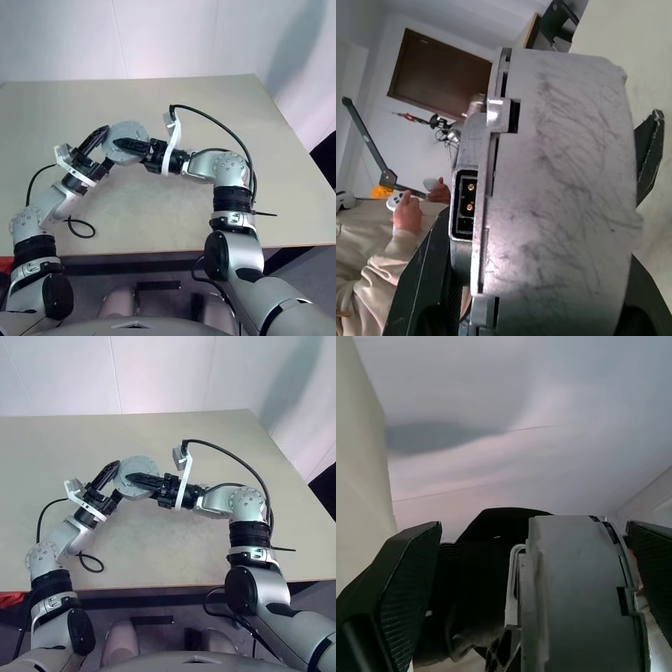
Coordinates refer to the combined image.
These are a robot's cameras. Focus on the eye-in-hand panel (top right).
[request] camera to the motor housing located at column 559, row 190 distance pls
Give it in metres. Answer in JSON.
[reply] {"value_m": 0.058}
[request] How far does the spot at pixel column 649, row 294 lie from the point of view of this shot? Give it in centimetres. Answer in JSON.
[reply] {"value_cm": 6.7}
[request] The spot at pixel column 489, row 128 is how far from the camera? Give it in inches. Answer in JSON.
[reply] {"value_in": 2.4}
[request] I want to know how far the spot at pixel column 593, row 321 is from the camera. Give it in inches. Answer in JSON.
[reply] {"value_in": 2.3}
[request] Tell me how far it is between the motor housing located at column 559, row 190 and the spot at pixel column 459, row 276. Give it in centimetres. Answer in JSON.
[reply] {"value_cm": 3.4}
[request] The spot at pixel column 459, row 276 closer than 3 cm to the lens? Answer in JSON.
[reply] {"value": false}
